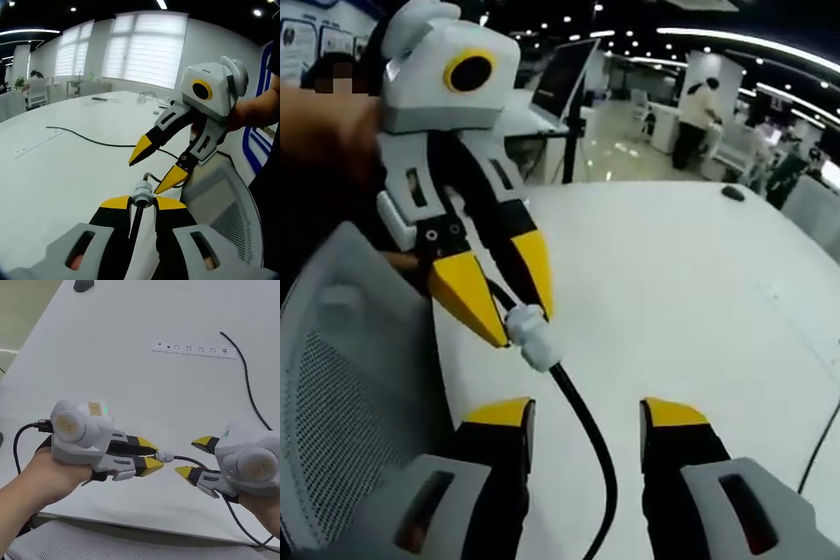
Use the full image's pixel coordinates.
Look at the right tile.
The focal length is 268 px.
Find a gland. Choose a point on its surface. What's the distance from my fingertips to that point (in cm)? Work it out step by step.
Where the fingertips would meet: pixel (584, 393), depth ≈ 12.5 cm
Gland: pixel (535, 343), depth ≈ 11.4 cm
Ahead = object depth - fingertip depth = 11.4 - 12.5 = -1.1 cm
Right of the fingertips ≈ -2.2 cm
Down from the fingertips ≈ -3.0 cm
Straight-line distance = sqrt(ahead^2 + right^2 + down^2) = sqrt((-1.1)^2 + (-2.2)^2 + (-3.0)^2) = 3.9 cm
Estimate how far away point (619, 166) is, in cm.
327.4
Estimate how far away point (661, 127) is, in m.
3.805
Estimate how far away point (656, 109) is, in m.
3.774
